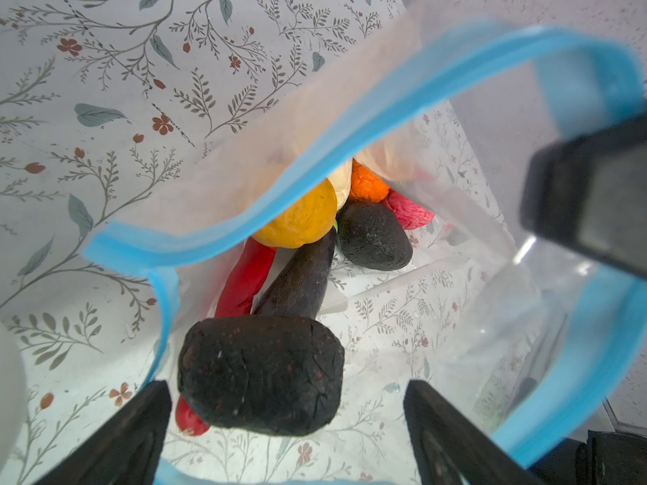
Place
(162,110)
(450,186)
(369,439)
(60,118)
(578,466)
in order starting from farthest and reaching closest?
(450,186), (578,466), (369,439), (162,110), (60,118)

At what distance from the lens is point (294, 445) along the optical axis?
0.229 meters

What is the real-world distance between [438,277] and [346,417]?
0.707 ft

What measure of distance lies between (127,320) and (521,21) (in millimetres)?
678

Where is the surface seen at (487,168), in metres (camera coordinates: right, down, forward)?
(0.311, -0.134, 0.573)

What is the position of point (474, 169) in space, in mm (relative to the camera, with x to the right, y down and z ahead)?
(264, -122, 527)

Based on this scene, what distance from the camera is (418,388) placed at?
91 millimetres

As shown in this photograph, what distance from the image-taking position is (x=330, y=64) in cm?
35.6

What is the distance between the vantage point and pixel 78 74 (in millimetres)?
184

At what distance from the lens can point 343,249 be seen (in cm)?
26.1

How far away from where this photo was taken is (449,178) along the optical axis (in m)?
0.471

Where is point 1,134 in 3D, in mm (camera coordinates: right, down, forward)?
(-213, -68, 151)

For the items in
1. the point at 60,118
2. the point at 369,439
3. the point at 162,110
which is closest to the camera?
the point at 60,118

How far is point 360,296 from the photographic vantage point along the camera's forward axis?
0.999 feet

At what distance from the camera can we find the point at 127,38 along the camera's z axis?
211mm

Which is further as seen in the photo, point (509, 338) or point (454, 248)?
point (509, 338)

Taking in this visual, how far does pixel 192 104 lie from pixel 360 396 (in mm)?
308

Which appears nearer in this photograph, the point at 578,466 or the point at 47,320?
the point at 47,320

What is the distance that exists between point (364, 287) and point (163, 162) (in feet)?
0.756

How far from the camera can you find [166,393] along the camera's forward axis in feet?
0.264

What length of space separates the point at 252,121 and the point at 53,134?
6.34 inches

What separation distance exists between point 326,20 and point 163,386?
1.446 ft

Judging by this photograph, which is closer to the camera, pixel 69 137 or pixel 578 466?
pixel 69 137
